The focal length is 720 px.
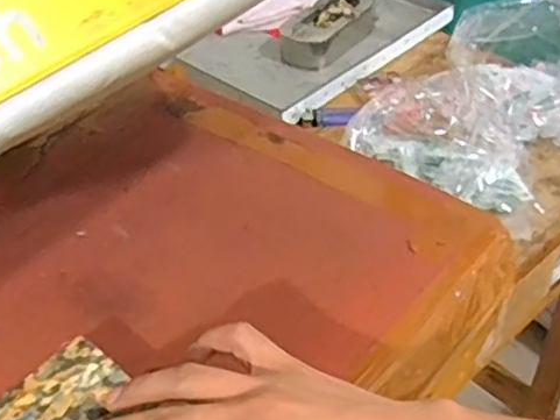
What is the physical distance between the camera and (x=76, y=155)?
0.62 meters

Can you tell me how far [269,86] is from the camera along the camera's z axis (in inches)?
36.22

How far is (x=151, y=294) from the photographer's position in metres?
0.49

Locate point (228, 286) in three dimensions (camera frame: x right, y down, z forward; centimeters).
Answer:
(-3.5, 5.3, 49.4)

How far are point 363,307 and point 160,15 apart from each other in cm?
27.7

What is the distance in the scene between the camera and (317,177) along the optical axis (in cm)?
57.5

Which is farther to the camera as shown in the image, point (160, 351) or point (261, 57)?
point (261, 57)

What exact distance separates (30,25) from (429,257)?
34.2 cm

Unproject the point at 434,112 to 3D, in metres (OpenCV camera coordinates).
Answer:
(0.170, -0.107, 0.782)

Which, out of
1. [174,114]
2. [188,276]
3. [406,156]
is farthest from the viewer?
[406,156]

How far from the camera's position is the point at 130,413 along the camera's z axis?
35.3 cm

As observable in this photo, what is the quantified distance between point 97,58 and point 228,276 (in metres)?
0.29

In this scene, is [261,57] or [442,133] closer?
[442,133]

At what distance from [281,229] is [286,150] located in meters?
0.09

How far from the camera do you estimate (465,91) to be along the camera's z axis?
0.78 m

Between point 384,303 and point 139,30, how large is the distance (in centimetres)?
28.4

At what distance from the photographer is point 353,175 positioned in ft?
1.87

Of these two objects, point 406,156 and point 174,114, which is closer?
point 174,114

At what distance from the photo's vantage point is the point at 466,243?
19.92 inches

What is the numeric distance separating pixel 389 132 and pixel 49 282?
429 millimetres

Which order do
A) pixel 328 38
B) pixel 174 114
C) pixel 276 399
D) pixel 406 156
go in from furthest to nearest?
pixel 328 38
pixel 406 156
pixel 174 114
pixel 276 399

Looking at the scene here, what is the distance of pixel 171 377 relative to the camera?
0.36 metres

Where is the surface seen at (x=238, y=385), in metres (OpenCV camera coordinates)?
(-0.020, 0.086, 0.349)
